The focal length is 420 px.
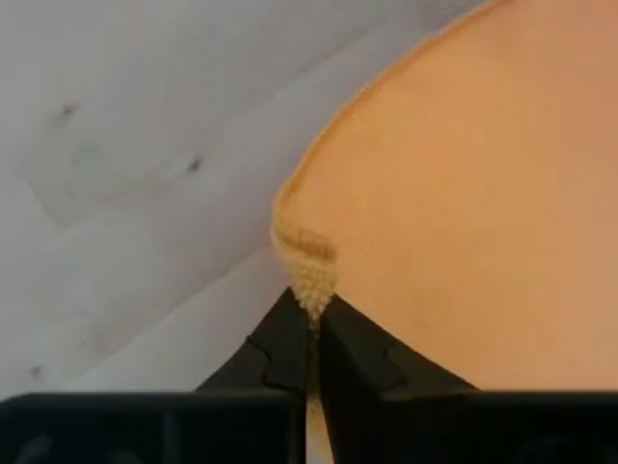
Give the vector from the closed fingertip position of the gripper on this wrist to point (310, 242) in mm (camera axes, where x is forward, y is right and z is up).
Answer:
(41, 0, 16)

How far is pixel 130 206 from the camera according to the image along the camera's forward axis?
14.8cm

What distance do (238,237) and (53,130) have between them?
0.260 feet

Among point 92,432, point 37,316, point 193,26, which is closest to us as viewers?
point 92,432

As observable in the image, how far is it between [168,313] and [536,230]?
14.4cm

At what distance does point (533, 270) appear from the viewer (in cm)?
16.9

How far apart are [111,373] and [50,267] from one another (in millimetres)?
44

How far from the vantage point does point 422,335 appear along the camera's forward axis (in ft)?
0.518

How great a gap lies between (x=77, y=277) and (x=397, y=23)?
16.0cm

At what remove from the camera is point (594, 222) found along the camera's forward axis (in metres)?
0.175

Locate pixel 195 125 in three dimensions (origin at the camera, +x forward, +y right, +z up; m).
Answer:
(0.156, -0.044, 0.040)

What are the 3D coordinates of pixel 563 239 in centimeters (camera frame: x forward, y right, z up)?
(17.2, 9.9, -0.3)

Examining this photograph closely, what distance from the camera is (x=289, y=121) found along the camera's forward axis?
16.2 cm

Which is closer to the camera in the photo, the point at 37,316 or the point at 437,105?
the point at 37,316

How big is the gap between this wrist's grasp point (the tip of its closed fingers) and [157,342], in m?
0.067

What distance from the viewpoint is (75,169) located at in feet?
0.479

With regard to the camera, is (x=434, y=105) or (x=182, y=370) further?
(x=434, y=105)

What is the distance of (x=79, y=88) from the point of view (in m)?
0.149

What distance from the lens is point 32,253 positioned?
0.140 meters

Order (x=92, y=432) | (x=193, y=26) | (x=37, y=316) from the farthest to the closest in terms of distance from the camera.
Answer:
(x=193, y=26) > (x=37, y=316) > (x=92, y=432)

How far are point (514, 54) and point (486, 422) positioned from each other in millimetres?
176

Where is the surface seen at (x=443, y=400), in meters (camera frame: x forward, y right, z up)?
(0.043, 0.013, -0.017)

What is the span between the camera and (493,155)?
0.169 m

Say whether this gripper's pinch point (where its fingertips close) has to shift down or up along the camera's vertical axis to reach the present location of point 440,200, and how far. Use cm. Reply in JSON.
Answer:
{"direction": "up", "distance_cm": 3.2}

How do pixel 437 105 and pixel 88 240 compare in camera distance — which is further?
pixel 437 105

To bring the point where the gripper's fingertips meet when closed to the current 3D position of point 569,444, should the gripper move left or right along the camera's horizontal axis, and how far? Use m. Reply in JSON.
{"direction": "right", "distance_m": 0.023}

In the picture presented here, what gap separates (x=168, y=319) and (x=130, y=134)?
7.0 centimetres
